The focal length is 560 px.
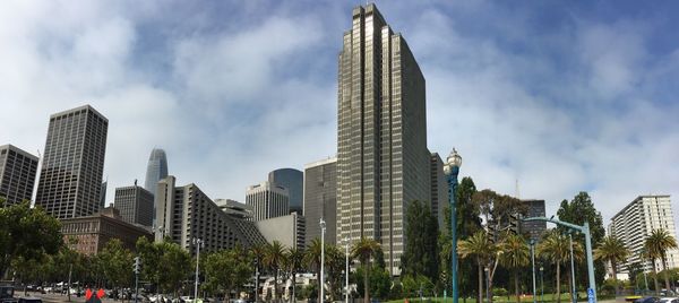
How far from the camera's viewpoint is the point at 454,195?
2358 centimetres

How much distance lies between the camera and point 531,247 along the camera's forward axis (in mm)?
79688

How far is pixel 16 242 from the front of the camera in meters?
59.8

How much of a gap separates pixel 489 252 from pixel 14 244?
194 ft

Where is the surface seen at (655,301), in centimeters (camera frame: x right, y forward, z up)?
(3266, 5778, -1548)

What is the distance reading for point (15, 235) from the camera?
59.4 metres

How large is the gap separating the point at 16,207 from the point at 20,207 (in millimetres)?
668

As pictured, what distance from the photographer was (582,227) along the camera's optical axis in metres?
26.1

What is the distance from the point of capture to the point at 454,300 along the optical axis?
2214 centimetres

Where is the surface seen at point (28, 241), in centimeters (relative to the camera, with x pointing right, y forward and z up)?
(-3348, 6031, -970)

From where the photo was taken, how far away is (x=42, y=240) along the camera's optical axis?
61312mm

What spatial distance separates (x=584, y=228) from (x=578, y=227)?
244mm

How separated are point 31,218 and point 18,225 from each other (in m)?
1.35

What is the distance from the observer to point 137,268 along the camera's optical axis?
1762 inches

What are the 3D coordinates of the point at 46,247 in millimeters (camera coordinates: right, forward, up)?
(-32489, 62156, -10620)

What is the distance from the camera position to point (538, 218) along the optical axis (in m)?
27.6
